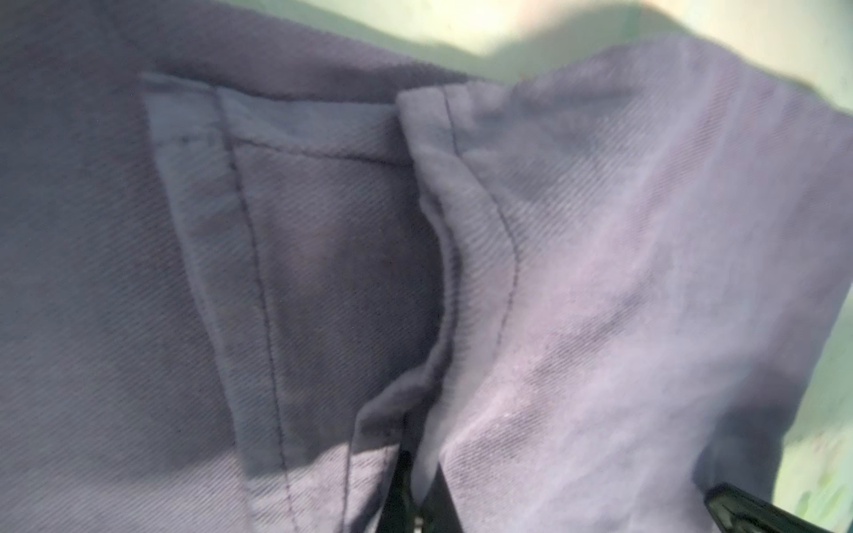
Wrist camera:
At what distance from the camera does the fabric seen at (324, 243) appear? In m, please. Round it. Answer: 0.08 m.
pointing at the fabric seen at (324, 243): required horizontal and vertical move
In m, please. Round it. Answer: 0.02 m left, 0.06 m up.
